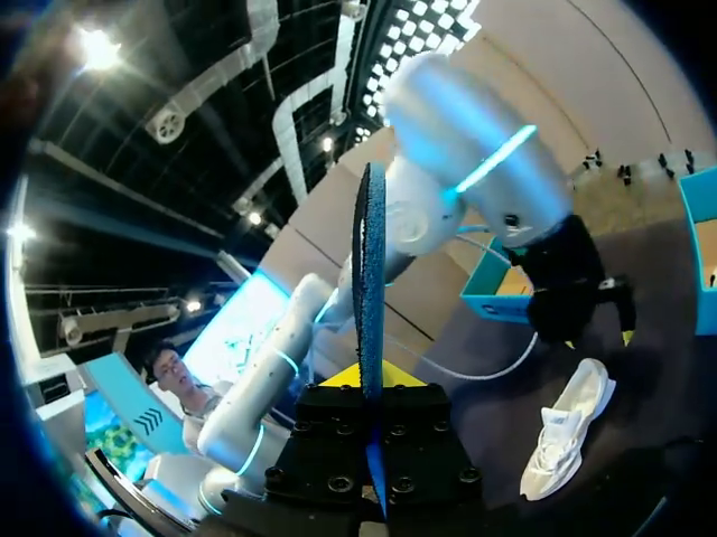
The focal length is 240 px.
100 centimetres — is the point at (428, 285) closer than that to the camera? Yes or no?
no
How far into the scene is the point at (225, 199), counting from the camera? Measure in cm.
466.0
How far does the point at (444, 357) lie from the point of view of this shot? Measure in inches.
33.9
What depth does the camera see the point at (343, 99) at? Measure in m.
4.658
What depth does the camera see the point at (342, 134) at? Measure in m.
5.501
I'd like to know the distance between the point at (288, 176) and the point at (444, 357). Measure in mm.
6044
